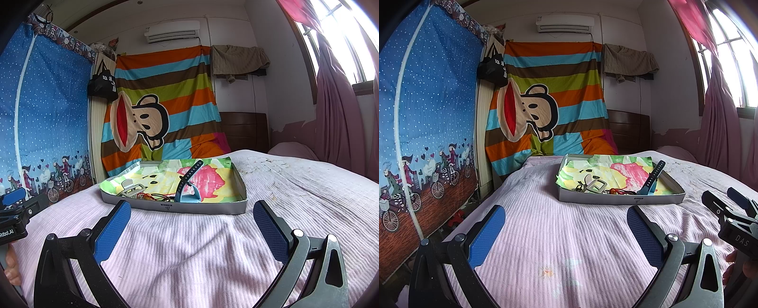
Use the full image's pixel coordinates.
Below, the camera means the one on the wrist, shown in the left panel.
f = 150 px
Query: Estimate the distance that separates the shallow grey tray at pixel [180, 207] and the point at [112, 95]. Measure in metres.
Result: 1.44 meters.
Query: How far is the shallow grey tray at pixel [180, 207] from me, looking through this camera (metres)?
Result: 0.27 meters.
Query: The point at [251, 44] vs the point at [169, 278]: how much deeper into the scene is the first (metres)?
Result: 1.34 meters.
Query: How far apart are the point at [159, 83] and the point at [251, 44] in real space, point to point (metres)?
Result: 1.47 meters.
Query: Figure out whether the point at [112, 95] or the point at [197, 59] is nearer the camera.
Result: The point at [112, 95].
